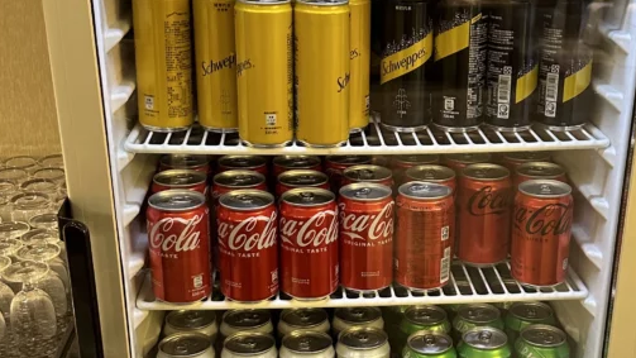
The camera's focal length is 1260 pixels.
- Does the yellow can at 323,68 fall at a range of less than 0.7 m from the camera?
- nope
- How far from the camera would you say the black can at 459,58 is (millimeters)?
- It's roughly 1288 mm from the lens.
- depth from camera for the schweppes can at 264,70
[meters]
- 1.221 m or so.
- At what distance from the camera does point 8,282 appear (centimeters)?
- 139.9 cm.
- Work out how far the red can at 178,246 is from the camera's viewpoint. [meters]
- I'd estimate 1.263 m.
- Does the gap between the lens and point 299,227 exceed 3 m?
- nope
